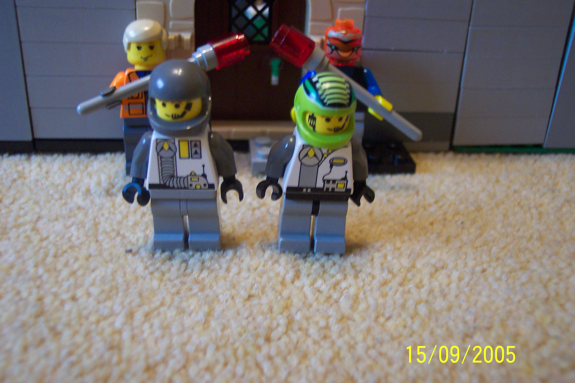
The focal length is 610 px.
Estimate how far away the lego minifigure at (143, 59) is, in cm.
16.9
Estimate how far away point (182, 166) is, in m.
0.131
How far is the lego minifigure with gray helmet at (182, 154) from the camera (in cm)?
13.9
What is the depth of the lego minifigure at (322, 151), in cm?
13.8
